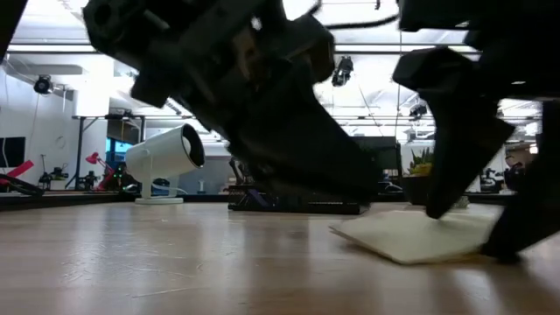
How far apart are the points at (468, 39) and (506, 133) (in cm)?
6.4
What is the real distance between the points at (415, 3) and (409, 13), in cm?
0.5
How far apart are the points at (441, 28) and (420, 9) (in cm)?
3.3
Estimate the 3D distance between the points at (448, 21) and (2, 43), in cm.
49.9
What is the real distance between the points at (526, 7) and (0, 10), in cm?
51.2
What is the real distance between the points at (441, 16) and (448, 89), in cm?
7.2
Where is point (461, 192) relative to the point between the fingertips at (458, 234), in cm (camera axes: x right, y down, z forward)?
1.3, -2.0, 1.8
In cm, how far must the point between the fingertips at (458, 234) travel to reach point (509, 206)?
3.6
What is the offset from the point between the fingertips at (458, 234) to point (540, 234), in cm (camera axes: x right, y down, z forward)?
1.6, -0.8, -3.1
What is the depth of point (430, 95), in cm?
16.9
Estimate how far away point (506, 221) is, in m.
0.125
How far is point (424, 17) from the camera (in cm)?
11.8
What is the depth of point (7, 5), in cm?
35.3
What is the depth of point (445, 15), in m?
0.106
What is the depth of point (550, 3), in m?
0.100
